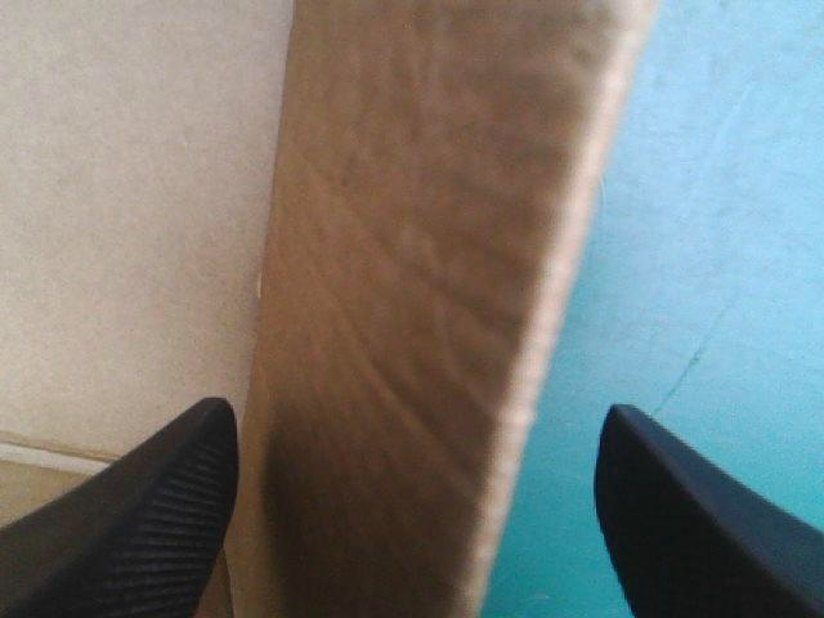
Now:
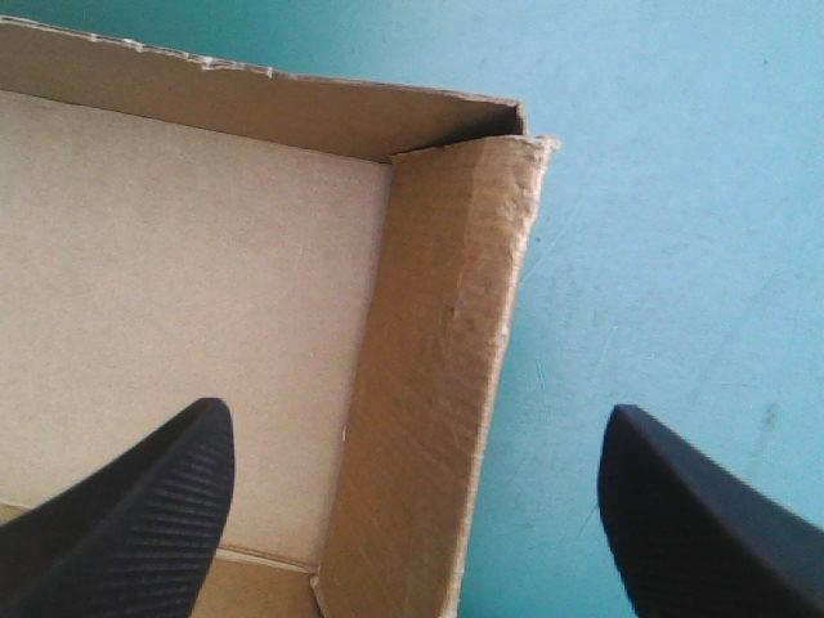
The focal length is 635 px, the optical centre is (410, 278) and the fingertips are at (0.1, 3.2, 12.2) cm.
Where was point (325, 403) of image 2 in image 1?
[220, 226]
